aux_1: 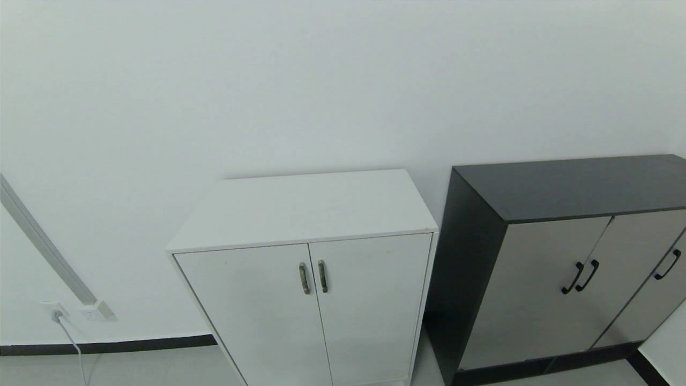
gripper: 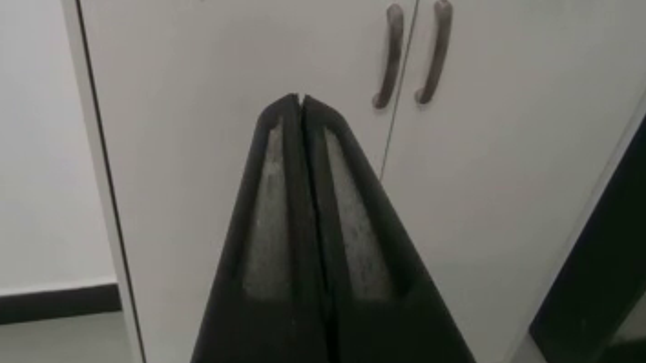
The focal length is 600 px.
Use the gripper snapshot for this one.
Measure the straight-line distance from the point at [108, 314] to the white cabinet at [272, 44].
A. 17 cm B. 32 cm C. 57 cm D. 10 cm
C. 57 cm
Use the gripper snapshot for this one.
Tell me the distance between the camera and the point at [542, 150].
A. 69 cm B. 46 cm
B. 46 cm
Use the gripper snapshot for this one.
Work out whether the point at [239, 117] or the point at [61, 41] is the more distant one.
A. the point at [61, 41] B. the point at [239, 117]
A. the point at [61, 41]
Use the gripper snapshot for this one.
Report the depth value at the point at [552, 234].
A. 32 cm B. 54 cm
B. 54 cm
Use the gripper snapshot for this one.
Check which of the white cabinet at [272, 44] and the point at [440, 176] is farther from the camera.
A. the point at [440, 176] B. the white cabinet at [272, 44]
A. the point at [440, 176]
